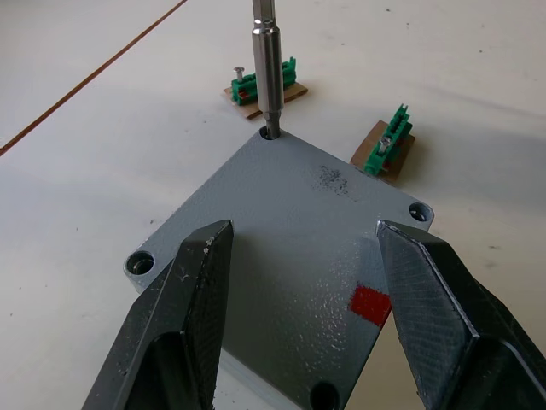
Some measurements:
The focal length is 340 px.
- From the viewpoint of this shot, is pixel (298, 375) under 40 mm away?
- nope
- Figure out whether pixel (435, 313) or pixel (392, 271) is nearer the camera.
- It looks like pixel (435, 313) is nearer.
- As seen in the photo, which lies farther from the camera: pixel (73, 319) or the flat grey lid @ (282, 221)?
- Pixel (73, 319) is further.
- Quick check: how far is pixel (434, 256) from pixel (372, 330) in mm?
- Straight line: 28 mm.
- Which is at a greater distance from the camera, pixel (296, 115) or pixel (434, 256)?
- Probably pixel (296, 115).
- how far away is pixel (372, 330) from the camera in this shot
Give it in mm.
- The depth is 88 mm.
